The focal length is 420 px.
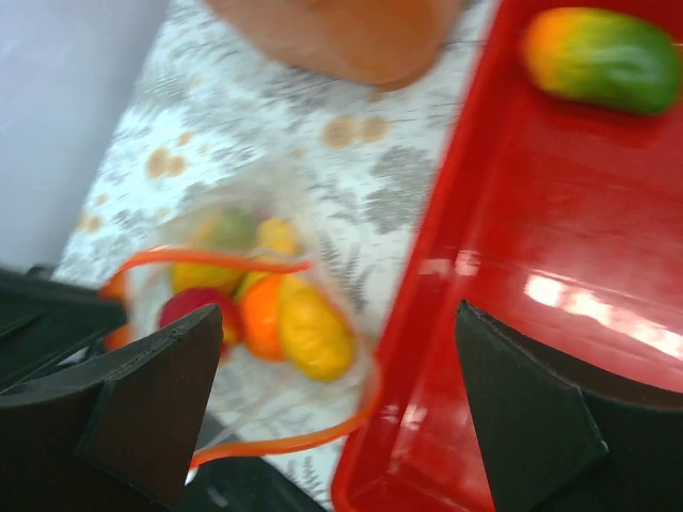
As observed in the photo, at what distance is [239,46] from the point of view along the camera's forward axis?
0.54m

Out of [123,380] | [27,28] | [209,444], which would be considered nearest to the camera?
[123,380]

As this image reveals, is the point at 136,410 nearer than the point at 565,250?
Yes

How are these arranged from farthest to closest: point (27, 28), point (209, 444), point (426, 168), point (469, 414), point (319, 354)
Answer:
point (27, 28)
point (209, 444)
point (426, 168)
point (469, 414)
point (319, 354)

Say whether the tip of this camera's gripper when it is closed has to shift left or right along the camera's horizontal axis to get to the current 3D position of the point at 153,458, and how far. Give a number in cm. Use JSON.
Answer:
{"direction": "left", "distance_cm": 4.2}

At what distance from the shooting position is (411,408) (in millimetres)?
355

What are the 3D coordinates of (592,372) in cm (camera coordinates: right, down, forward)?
(5.2, 2.3, 8.7)

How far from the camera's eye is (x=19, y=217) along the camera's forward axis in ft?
1.99

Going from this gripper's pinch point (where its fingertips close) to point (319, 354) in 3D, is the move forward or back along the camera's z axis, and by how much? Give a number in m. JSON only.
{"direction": "forward", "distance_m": 0.156}

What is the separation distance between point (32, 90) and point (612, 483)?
2.374 ft

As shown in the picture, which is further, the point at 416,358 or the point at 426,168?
the point at 426,168

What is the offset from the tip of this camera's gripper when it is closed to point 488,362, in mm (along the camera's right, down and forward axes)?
(42, 9, -34)

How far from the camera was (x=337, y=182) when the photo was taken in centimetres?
43.6

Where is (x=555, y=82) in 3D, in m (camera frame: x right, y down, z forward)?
(0.161, -0.135, 0.313)

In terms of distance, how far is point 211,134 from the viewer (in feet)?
1.75

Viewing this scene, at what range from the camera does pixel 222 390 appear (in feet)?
1.49

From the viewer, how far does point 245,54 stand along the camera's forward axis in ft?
1.75

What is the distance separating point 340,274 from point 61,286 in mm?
256

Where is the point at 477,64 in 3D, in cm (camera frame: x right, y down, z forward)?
(10.1, -14.6, 30.9)

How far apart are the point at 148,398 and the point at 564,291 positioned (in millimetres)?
313

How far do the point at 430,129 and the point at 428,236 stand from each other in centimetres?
14.6

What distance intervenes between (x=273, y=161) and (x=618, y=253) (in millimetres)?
348

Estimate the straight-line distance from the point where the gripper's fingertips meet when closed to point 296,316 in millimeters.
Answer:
162

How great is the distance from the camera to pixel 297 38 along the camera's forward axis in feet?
1.25

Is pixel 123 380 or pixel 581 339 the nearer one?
pixel 123 380

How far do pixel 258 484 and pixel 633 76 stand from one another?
18.37 inches

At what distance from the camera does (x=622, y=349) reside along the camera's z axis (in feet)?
0.98
